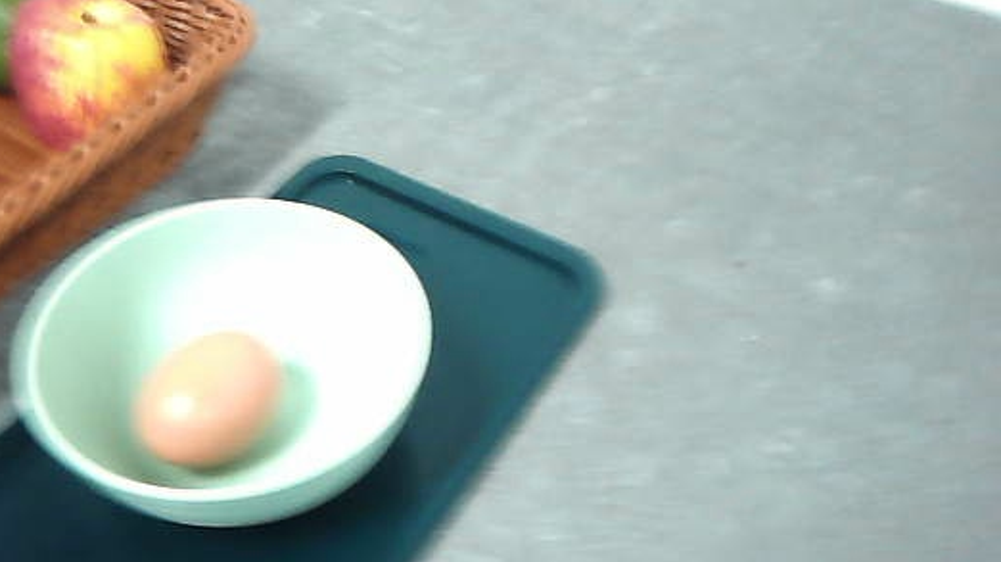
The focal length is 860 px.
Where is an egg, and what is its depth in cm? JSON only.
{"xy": [206, 401], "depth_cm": 30.0}
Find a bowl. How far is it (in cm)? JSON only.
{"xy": [292, 273], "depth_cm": 33.6}
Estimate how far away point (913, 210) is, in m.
0.424
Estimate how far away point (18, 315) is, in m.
0.378
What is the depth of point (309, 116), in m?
0.466
